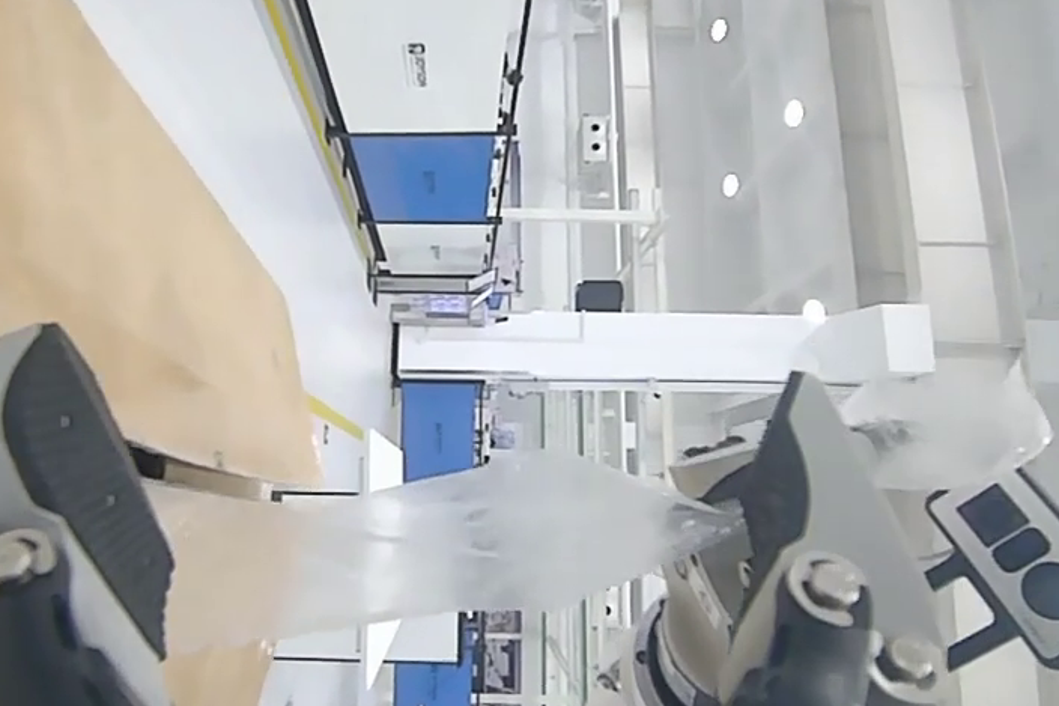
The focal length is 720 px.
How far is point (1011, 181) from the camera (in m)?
4.96
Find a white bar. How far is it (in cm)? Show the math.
Position in the image: (889, 339)
Opposite edges: (398, 354), (931, 342)
Size in pixels = √((931 − 398)² + (354 − 342)²) = 533 px
Real size ≈ 410.2 cm
Distance = focal length × real size ÷ size in pixels = 720 × 410.2 ÷ 533 = 554.1 cm
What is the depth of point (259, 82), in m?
2.88
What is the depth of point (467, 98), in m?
3.73
